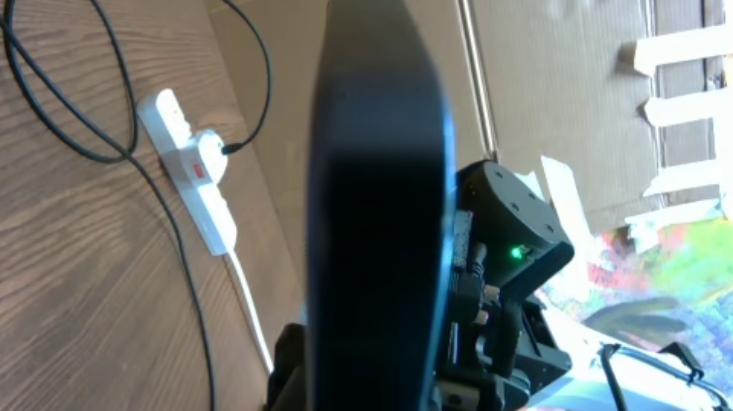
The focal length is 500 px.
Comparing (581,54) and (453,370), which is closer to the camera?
(453,370)

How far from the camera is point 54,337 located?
306 mm

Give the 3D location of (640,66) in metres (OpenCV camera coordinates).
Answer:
(0.495, -0.253, 0.931)

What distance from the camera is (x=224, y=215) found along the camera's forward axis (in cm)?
61.0

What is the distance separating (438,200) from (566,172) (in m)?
1.020

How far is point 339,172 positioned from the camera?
44mm

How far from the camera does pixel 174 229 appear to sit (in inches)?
20.26

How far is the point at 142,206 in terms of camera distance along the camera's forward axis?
0.463 meters

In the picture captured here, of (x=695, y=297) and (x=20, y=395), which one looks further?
(x=695, y=297)

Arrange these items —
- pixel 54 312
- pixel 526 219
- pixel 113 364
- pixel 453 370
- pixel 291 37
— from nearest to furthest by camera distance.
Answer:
1. pixel 453 370
2. pixel 526 219
3. pixel 54 312
4. pixel 113 364
5. pixel 291 37

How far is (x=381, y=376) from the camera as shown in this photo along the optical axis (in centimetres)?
5.1

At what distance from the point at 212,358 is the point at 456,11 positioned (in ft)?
2.302

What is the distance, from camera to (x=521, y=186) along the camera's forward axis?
0.270 meters

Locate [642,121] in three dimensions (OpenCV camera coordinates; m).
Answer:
(0.516, -0.159, 0.963)

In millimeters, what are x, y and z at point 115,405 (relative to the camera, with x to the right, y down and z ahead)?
(-185, 148, 348)

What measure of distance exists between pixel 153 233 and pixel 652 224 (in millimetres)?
969

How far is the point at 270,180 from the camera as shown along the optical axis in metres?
0.966

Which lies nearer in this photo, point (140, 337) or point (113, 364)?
point (113, 364)

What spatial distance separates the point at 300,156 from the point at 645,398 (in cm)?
70.8

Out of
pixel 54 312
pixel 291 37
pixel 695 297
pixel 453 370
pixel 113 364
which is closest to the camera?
pixel 453 370

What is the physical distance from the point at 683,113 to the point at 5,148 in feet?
3.490

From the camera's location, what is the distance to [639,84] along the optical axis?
94.2 cm

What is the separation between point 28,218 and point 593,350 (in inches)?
15.49
